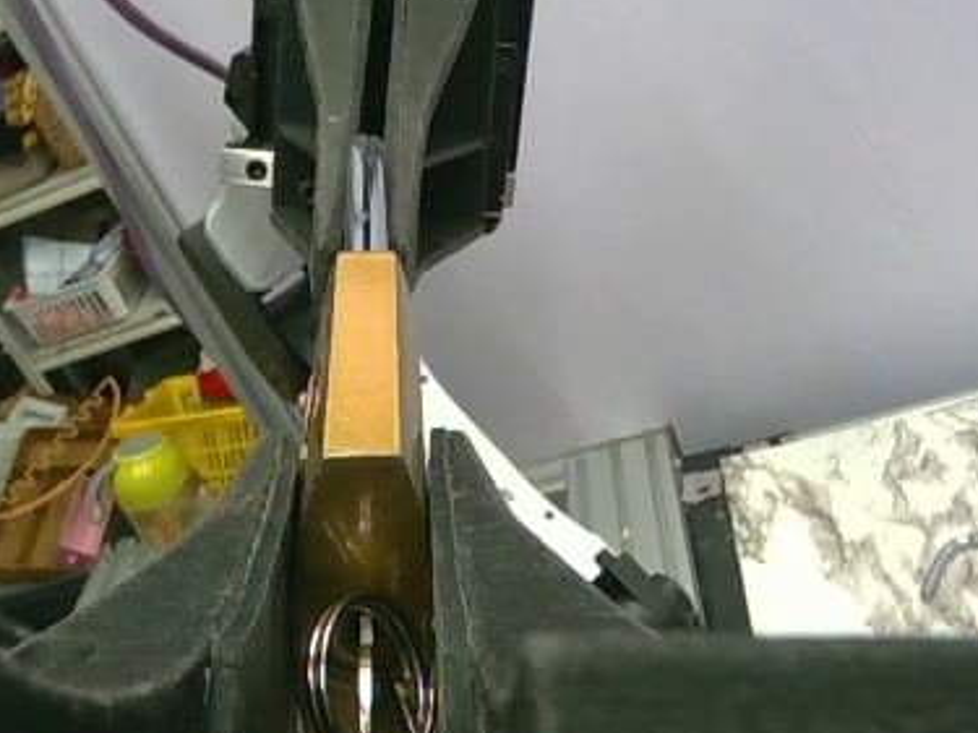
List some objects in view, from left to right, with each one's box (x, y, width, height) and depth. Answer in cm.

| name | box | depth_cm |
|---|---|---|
| white plastic basket | [3, 248, 143, 99] | 240.3 |
| metal shelf | [34, 290, 149, 80] | 240.7 |
| yellow plastic basket | [112, 376, 144, 120] | 197.5 |
| plastic jar | [112, 433, 94, 115] | 82.2 |

